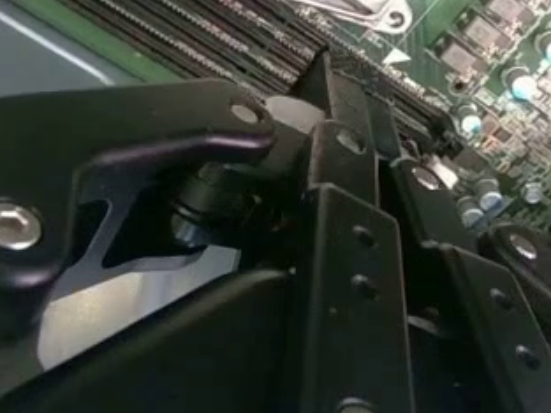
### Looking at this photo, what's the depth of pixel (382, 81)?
Close to 218 millimetres.

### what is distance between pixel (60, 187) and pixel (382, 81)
I'd say 153 millimetres.

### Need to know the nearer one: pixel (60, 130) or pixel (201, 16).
Pixel (60, 130).

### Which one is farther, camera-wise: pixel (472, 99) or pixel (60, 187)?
Pixel (472, 99), I'd say.

